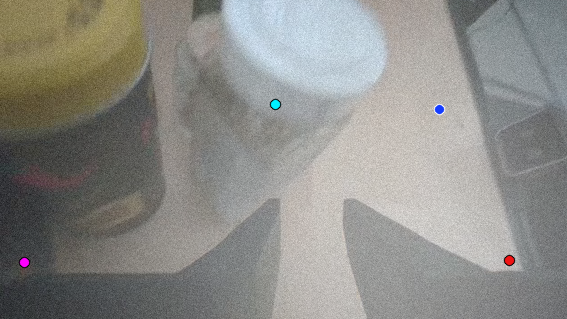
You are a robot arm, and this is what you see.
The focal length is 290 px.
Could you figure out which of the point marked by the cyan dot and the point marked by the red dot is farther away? The point marked by the red dot
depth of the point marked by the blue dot 9.9 inches
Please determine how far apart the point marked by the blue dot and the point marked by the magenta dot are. 11.4 inches
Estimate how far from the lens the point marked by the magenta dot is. 4.8 inches
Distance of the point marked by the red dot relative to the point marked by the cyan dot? 9.0 inches
